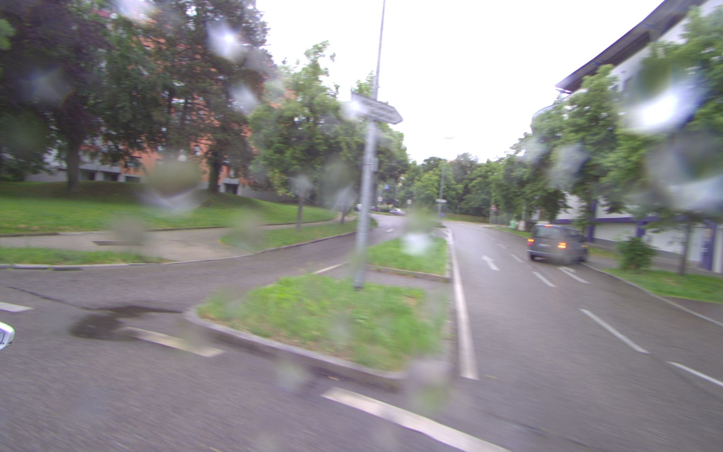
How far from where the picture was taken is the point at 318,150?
20411mm

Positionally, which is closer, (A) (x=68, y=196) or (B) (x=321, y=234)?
(B) (x=321, y=234)

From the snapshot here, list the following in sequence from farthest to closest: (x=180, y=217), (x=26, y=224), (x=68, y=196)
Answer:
(x=68, y=196) → (x=180, y=217) → (x=26, y=224)

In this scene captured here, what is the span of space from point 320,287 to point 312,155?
13.5m

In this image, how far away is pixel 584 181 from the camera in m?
25.4

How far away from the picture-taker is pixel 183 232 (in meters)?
16.5

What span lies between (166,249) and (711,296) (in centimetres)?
1793

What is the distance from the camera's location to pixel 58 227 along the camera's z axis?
1261cm

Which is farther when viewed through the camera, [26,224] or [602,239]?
[602,239]

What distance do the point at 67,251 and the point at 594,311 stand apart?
1259 cm

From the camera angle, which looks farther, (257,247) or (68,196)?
(68,196)

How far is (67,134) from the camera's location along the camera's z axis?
23672 millimetres

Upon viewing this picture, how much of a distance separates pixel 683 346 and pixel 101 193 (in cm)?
3297

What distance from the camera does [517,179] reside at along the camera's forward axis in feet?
127

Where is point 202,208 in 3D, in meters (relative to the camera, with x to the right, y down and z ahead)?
(-11.99, -1.99, 27.71)

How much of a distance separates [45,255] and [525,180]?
35.6m

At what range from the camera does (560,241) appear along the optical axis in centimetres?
1718

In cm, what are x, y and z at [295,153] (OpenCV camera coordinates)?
(-334, -395, 1847)

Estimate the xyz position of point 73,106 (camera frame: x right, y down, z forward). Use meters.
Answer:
(-15.76, -6.79, 20.27)

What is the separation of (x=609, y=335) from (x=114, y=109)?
27.6 m

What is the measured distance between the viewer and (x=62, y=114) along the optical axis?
19.3 m

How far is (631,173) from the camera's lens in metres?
14.1

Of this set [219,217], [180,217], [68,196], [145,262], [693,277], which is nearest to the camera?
[145,262]
